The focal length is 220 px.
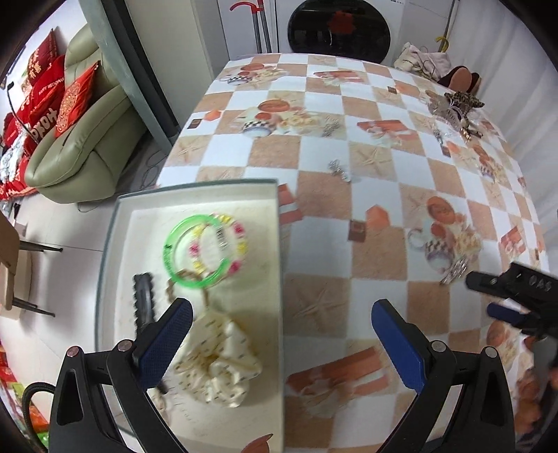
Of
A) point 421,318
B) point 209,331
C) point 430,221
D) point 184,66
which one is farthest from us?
point 184,66

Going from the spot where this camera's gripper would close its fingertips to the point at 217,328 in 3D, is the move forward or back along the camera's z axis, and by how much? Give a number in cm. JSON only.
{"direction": "forward", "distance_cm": 1.9}

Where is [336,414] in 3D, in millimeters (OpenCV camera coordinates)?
(56, 177, 158)

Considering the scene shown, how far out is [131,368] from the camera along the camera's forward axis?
5.2 centimetres

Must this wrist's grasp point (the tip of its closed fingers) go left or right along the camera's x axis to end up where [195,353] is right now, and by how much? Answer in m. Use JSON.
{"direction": "left", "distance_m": 0.065}

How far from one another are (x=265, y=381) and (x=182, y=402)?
96 mm

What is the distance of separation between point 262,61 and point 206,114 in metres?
0.223

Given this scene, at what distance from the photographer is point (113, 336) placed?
0.183 metres

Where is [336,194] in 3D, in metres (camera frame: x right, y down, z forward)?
(0.064, -0.051, 0.244)

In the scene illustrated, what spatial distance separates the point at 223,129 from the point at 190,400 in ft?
1.178

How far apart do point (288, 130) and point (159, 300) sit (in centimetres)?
28.0

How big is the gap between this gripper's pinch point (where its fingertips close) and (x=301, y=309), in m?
0.081

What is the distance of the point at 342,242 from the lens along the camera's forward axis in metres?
0.223

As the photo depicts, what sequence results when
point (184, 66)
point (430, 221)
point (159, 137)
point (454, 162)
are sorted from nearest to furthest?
point (430, 221) → point (454, 162) → point (184, 66) → point (159, 137)

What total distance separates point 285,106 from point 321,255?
0.253m

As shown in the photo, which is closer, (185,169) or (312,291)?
(312,291)

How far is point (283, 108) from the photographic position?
1.001 ft

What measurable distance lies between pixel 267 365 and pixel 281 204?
17.2 centimetres

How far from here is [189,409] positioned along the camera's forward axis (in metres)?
0.155

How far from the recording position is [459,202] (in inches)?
9.22

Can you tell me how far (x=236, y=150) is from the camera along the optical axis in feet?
0.904

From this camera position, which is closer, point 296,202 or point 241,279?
point 241,279

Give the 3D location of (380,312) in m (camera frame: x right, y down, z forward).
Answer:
(0.051, 0.038, 0.098)

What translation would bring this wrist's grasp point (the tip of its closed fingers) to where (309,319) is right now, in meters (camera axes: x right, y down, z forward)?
(0.027, 0.044, 0.067)

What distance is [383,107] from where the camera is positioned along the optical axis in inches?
12.00

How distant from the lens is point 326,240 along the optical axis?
225 millimetres

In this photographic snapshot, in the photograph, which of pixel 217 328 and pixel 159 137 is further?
pixel 159 137
